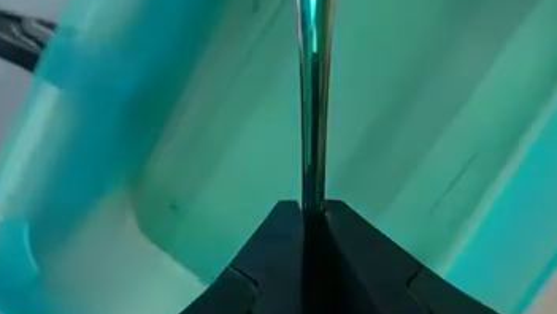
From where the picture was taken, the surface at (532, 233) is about 15.5 centimeters away.
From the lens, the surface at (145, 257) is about 19.4 centimeters away.
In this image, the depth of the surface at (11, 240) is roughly 15.5 centimeters.
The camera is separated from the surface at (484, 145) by 15.8 centimeters.
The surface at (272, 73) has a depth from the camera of 17.5 centimeters.
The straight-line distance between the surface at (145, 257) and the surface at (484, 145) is 12.6 centimeters.
